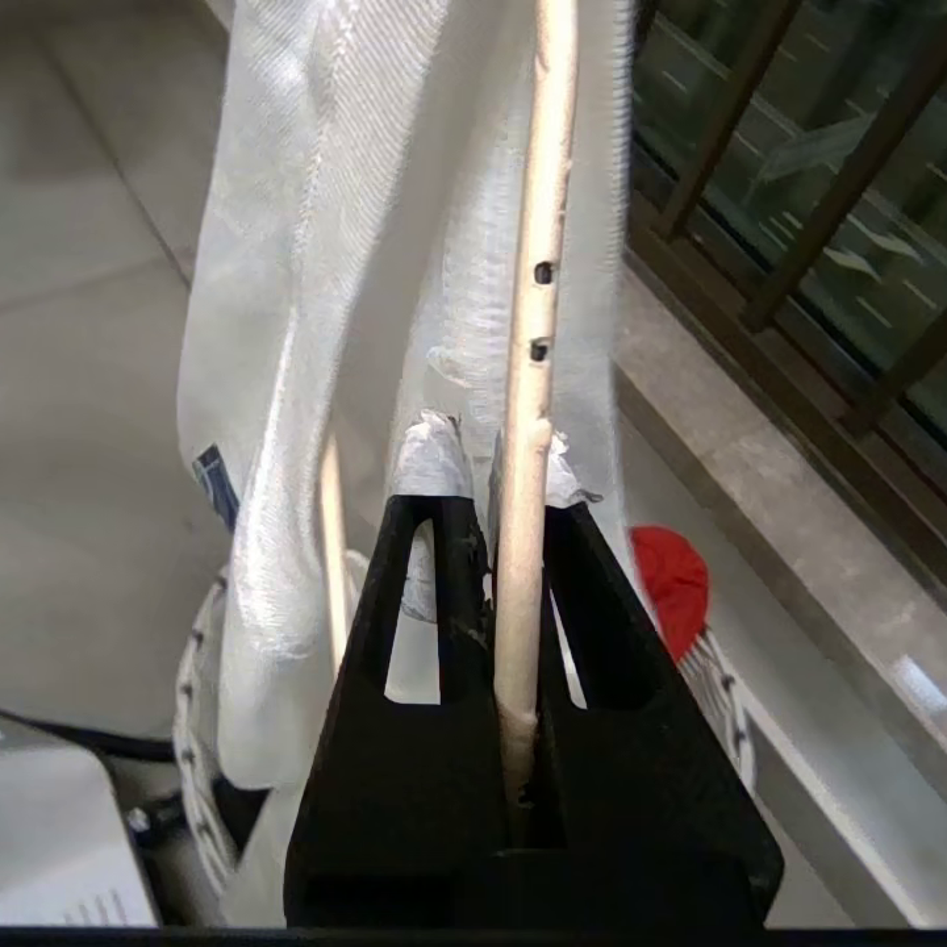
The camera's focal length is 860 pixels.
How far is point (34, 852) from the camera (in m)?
0.543
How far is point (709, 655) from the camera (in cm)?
58.1
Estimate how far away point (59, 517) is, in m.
0.940
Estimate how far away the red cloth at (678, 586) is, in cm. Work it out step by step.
Physical size ≈ 7.9 cm
Edge pixels: (658, 526), (696, 638)
Size in the image = √((696 - 658)² + (638 - 526)²) = 118 px
Distance from the camera = focal length × physical size / size in the image = 860 × 7.9 / 118 = 57.6 cm
